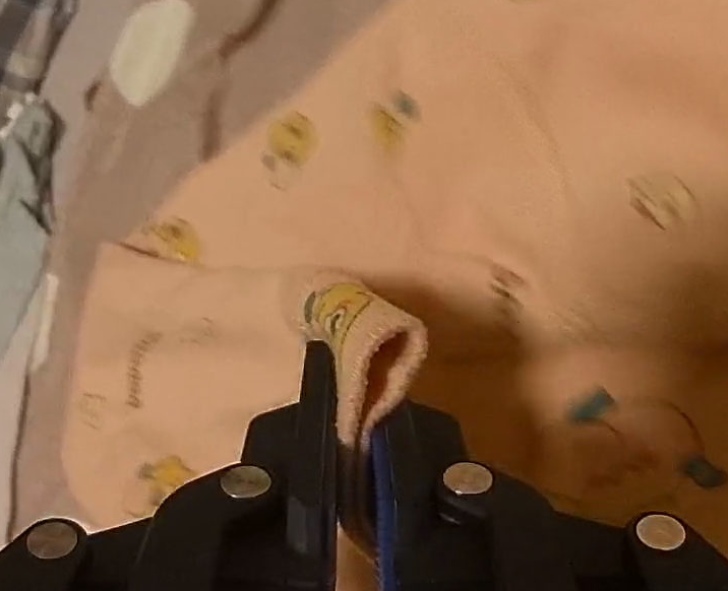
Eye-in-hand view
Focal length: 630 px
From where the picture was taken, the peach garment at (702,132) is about 11.2 cm away.
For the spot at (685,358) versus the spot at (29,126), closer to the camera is the spot at (685,358).
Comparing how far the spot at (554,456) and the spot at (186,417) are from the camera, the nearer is the spot at (554,456).
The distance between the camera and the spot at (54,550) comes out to 6.9 cm.
